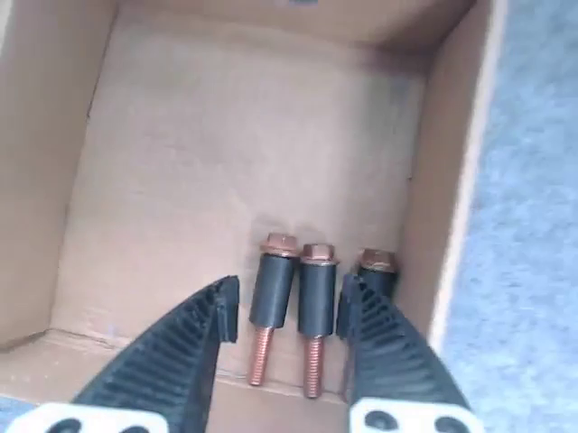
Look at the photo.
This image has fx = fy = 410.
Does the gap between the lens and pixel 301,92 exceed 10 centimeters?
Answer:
Yes.
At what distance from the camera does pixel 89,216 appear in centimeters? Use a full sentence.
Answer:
The range from the camera to pixel 89,216 is 22.4 centimeters.
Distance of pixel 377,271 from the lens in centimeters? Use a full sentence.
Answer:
Pixel 377,271 is at a depth of 19.7 centimeters.
